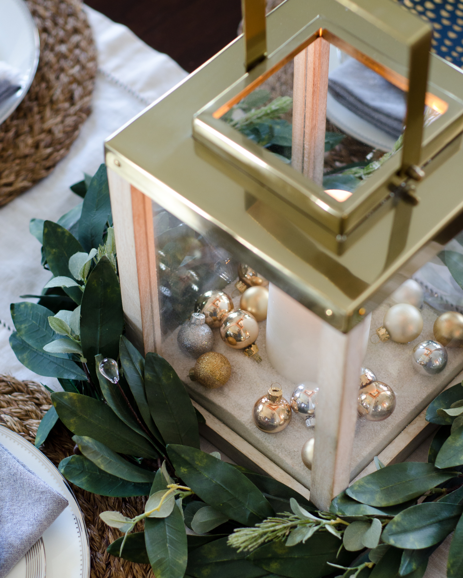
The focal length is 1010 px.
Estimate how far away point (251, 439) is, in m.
0.800
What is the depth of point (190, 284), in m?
0.801
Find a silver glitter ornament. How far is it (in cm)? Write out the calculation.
Position in the image: (195, 336)
Endpoints: (194, 357), (196, 313)
Apparent span = √((196 − 194)² + (357 − 313)²) = 44 px
True span ≈ 3.6 cm
Depth = focal length × true span / apparent span = 1010 × 3.6 / 44 = 82.6 cm
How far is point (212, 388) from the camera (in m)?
0.810
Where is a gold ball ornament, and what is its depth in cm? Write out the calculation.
Position in the image: (401, 323)
Endpoints: (379, 336), (420, 313)
Apparent span = √((420 − 379)² + (336 − 313)²) = 47 px
True span ≈ 3.7 cm
Depth = focal length × true span / apparent span = 1010 × 3.7 / 47 = 79.5 cm
